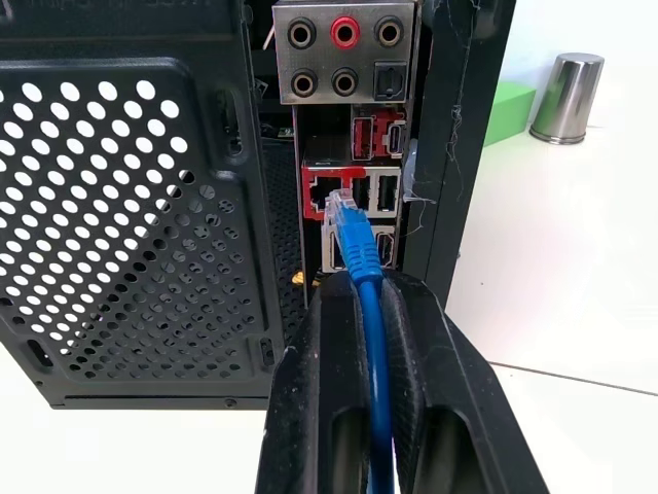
1. how far is the brushed-metal cup from the camera along each axis (x forward, y right, z up)? give three numbers in cm.
(44.1, 26.5, 16.3)
2. What translation vector, in cm, points from the camera to the black computer tower? Axes: x forward, y right, z up.
(13.3, -6.3, 2.0)
